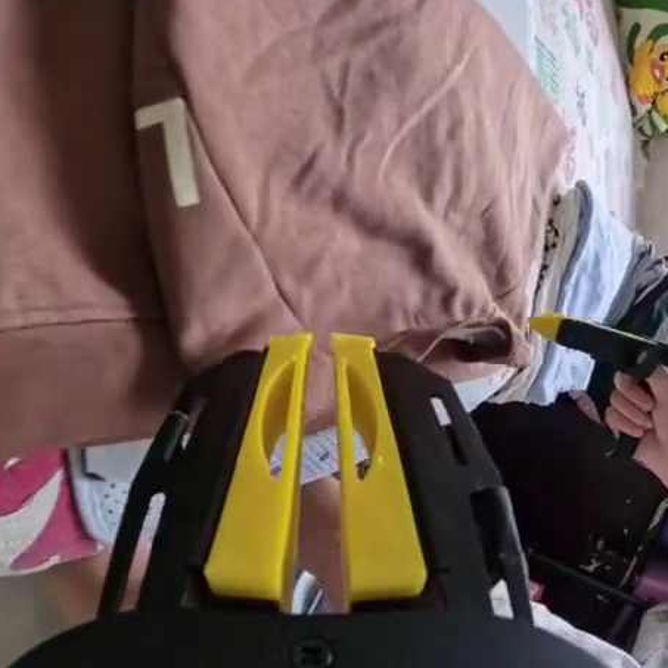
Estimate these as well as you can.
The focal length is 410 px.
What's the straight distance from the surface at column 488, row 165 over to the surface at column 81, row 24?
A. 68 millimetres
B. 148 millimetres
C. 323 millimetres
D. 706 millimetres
C
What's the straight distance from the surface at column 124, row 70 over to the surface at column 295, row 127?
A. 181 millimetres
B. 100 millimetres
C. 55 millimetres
B
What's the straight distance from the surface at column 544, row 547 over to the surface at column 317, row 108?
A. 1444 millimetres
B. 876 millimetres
A
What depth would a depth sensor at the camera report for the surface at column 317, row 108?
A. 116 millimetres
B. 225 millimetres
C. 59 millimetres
B
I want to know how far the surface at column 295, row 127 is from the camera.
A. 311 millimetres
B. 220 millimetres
B
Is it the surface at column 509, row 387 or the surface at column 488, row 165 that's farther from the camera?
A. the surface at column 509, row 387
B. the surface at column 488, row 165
A
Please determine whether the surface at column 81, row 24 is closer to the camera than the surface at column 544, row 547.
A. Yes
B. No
A
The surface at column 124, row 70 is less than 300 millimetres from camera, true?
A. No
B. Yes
B
